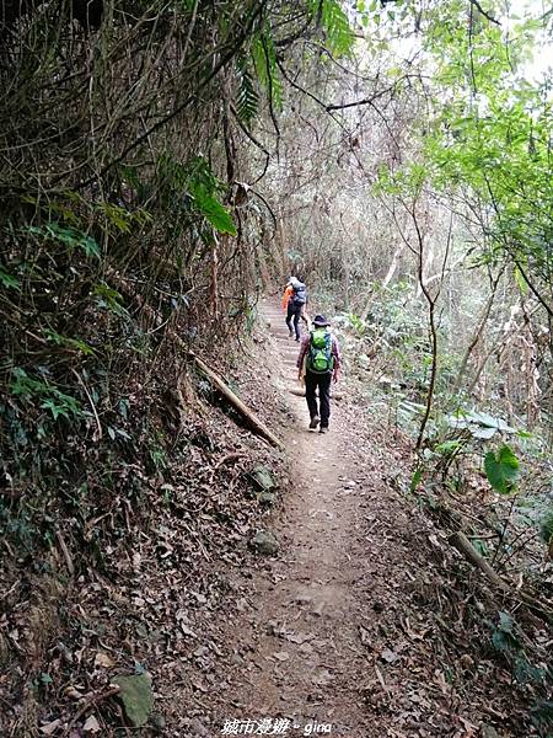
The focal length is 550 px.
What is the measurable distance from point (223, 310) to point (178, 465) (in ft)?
7.20

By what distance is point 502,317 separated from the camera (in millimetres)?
12086

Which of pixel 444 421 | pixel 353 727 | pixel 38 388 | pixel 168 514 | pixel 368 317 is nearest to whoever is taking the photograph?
pixel 38 388

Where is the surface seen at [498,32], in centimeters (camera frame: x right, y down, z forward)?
(228, -346, 563)

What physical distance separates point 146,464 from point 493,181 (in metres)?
4.68

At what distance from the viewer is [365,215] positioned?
53.8 feet

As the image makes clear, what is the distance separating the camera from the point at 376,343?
13.3 m

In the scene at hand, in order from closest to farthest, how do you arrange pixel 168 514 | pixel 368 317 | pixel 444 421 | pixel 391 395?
1. pixel 168 514
2. pixel 444 421
3. pixel 391 395
4. pixel 368 317

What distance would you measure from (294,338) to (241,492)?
7.80 m

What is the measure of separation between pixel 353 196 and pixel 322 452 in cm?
992

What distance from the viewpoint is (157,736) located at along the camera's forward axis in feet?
10.7

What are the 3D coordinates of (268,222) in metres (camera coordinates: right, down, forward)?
(-0.16, -2.85, 10.63)

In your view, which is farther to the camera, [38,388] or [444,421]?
[444,421]

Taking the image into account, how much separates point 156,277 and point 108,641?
2.66 m

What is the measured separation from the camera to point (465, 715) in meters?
4.16

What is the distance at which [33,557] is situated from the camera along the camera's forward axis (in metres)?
3.35

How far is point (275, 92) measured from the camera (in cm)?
402

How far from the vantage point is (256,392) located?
8172 millimetres

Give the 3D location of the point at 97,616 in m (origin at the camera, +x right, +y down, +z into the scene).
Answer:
(-1.18, 1.63, 3.61)

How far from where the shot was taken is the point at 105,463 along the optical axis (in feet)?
13.9

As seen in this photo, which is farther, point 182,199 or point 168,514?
point 168,514

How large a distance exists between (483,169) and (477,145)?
24 centimetres
